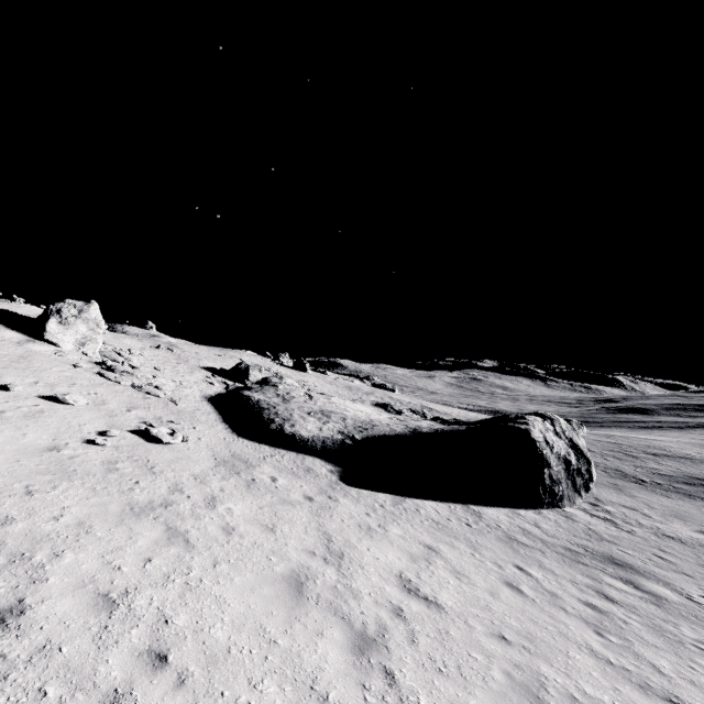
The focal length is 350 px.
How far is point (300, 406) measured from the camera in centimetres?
2334

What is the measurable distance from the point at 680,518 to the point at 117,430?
28.8m

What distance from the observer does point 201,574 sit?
6305 millimetres

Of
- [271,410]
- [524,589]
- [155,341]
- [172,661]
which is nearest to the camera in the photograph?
[172,661]

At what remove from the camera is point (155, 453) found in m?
12.1

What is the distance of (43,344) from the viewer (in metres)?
19.4

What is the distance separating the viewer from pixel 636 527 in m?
18.0

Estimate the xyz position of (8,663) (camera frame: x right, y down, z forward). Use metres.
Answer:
(-3.78, 3.43, 3.87)

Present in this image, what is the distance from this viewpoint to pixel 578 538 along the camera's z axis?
1508cm

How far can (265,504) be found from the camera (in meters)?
10.5

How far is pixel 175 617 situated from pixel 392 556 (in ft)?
18.5

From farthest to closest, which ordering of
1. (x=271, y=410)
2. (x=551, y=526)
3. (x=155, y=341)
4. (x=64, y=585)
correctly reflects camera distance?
(x=155, y=341) > (x=271, y=410) > (x=551, y=526) > (x=64, y=585)

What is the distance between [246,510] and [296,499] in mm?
2269

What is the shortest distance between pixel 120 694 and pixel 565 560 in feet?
44.2

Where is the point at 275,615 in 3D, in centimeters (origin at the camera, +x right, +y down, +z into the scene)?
(-125, 429, 574)

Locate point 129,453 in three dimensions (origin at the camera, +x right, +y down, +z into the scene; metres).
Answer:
(-7.21, 3.29, 11.40)

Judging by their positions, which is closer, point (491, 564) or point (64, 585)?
point (64, 585)

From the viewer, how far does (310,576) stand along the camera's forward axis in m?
7.16

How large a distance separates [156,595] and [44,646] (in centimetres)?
147

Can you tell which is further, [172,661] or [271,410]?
[271,410]

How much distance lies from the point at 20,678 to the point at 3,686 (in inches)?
5.4

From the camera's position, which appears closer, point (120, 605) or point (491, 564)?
point (120, 605)

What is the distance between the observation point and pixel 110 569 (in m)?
5.82
